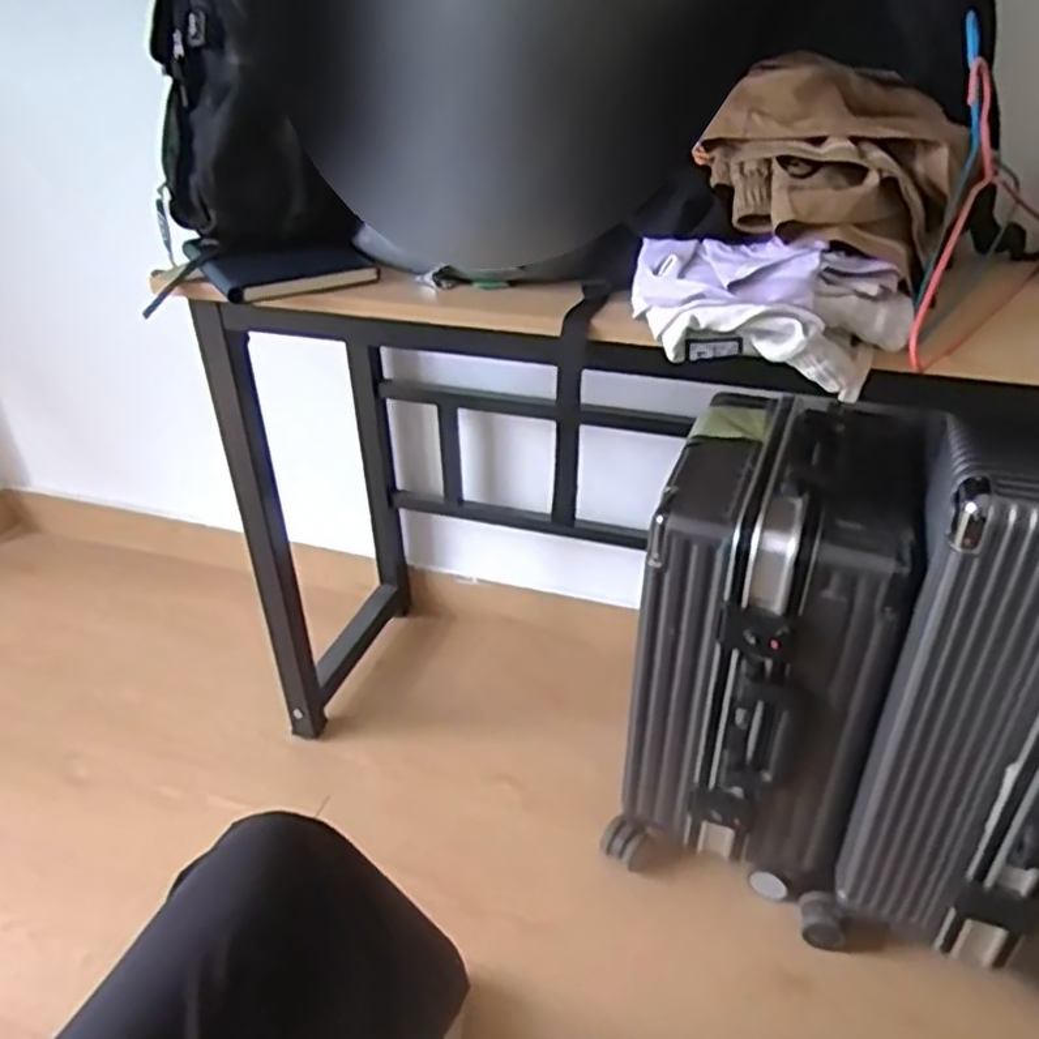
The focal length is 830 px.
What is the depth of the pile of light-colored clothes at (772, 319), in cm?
68.8
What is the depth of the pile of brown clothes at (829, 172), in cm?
71.9
